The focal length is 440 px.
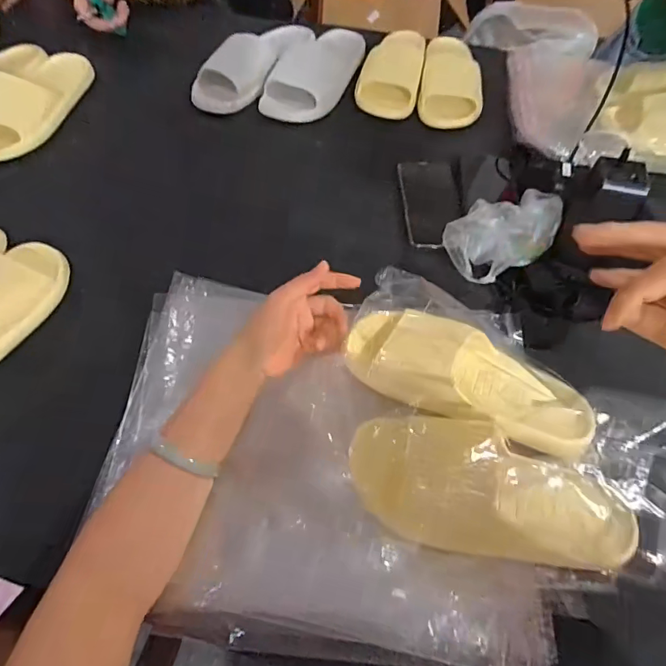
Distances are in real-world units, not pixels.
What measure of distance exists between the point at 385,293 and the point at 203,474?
0.250m

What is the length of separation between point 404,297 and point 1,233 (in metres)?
0.520

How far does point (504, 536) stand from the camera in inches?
15.11

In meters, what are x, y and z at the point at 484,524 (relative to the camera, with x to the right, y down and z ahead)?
(0.132, 0.167, 0.386)

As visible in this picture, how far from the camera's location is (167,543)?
0.357 m

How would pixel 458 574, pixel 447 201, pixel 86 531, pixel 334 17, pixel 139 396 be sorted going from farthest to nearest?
1. pixel 334 17
2. pixel 447 201
3. pixel 139 396
4. pixel 458 574
5. pixel 86 531

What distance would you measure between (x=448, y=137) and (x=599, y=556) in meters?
0.603

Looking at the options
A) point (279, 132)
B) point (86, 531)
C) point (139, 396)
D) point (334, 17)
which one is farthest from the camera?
point (334, 17)

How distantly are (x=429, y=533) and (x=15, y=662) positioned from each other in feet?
0.983

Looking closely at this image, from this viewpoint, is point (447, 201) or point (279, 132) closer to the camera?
point (447, 201)

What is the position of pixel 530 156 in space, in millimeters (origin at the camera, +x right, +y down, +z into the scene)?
(293, -261, 654)

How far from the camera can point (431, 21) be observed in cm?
198.0

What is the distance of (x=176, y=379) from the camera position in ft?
1.455

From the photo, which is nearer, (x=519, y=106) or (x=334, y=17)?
(x=519, y=106)

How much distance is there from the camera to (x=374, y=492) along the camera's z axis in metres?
0.388

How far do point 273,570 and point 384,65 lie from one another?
2.480 ft

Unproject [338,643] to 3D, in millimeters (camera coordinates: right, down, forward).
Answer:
(4, 248, 352)

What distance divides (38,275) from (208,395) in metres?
0.294

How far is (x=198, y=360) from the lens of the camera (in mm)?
460

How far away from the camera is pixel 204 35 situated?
1.030 m

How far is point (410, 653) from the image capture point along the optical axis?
1.121ft

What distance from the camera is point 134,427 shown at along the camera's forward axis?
0.425 m

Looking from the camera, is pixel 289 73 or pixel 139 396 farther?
pixel 289 73
